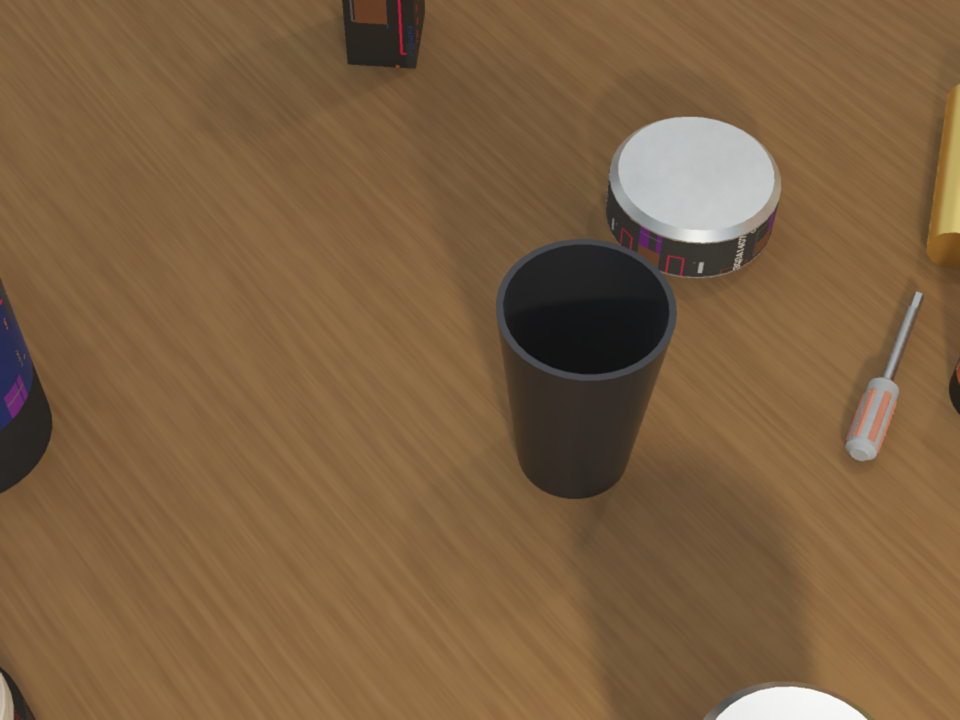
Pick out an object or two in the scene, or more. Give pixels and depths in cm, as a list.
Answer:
- screwdriver (881, 395): 71.1 cm
- can (693, 196): 75.7 cm

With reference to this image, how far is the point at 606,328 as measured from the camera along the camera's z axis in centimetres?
67.8

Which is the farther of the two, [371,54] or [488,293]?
[371,54]

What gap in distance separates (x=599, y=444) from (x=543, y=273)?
0.248ft

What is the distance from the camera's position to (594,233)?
789 millimetres

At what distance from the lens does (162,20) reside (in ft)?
2.900

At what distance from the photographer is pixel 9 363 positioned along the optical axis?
654 mm

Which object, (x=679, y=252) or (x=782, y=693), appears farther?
(x=679, y=252)

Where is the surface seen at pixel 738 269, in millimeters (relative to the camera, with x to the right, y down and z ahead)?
(129, -45, 775)

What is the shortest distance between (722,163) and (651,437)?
0.493ft

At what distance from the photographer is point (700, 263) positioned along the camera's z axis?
75.7cm

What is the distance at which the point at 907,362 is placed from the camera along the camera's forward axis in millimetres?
741

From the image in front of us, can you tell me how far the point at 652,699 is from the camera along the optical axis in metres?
0.637

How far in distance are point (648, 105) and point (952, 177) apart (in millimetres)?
166

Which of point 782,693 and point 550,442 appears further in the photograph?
point 550,442

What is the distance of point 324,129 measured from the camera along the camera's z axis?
2.731 ft

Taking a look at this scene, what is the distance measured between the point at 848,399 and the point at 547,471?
155 millimetres

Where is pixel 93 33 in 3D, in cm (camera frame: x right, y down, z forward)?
(-21.9, -18.5, 87.7)
